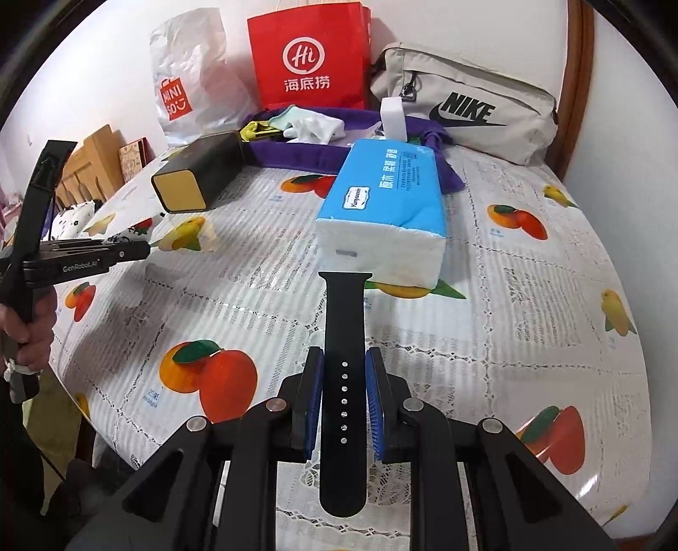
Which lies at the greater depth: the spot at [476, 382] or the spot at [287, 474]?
the spot at [476, 382]

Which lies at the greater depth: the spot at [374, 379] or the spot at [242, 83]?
the spot at [242, 83]

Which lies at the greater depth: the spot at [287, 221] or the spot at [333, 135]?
the spot at [333, 135]

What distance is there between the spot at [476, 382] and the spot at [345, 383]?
0.092 m

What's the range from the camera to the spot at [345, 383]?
0.113 m

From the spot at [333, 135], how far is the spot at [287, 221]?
0.198 m

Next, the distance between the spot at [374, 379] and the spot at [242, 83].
0.621 m

